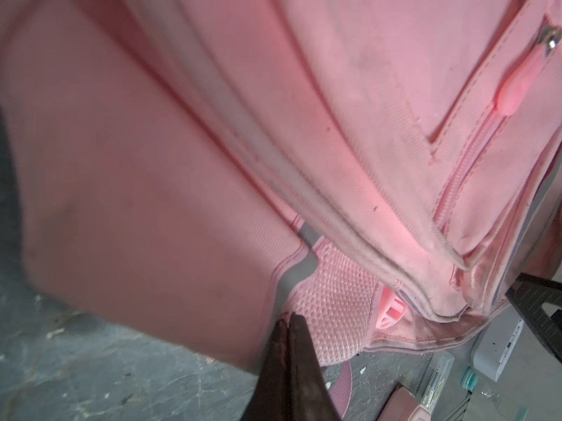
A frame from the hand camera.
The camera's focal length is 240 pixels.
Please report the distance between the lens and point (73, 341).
9.3 cm

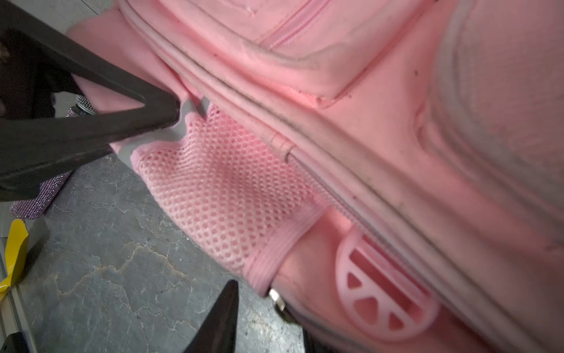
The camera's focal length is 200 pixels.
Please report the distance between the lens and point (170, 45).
11.0 cm

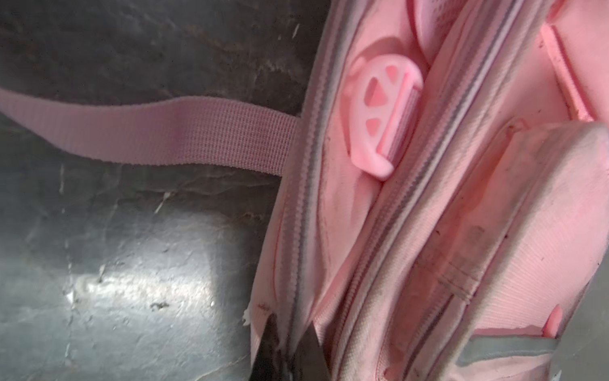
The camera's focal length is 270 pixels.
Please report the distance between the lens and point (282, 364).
7.5 cm

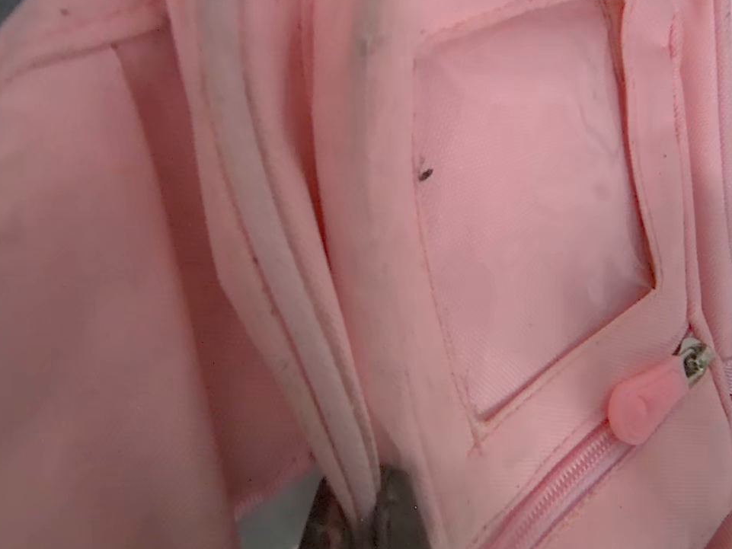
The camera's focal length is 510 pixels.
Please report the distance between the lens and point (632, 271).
13.3 cm

